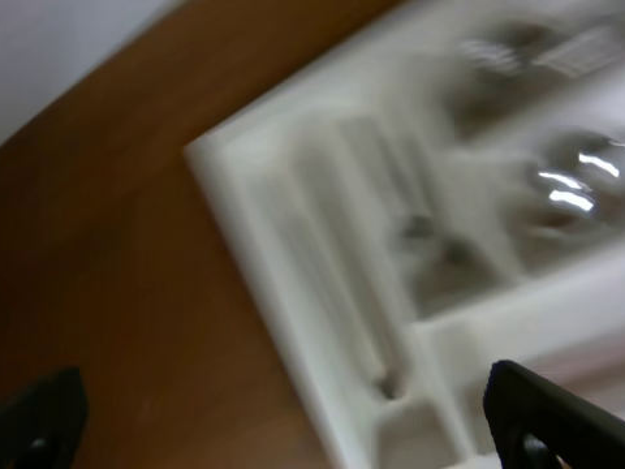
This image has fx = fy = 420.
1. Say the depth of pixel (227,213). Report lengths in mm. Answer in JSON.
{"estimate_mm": 355}
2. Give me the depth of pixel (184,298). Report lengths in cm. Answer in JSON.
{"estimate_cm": 42.1}
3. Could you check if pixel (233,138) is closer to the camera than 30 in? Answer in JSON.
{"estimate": true}
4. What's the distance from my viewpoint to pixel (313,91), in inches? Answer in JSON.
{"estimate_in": 13.5}
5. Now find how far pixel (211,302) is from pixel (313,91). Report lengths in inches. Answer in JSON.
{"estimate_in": 8.7}
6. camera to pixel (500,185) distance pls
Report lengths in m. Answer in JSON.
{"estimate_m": 0.347}
